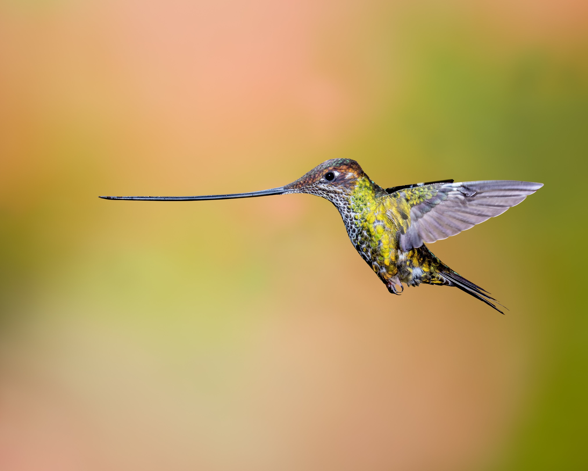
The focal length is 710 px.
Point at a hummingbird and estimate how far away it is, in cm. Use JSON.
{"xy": [395, 218], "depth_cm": 33.6}
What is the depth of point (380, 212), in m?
0.33
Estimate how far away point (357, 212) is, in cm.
33.0
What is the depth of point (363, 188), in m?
0.33
